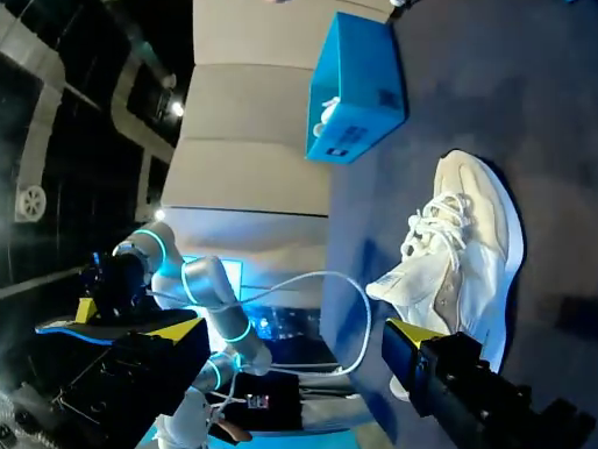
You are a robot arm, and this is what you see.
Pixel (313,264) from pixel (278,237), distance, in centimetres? about 42.6 centimetres
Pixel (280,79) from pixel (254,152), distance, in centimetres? about 79.3 centimetres
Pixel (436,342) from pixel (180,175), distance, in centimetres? about 210.3 centimetres
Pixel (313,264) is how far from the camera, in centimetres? about 217.1 centimetres
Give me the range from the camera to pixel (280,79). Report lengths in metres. about 2.025 metres
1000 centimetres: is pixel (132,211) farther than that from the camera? no
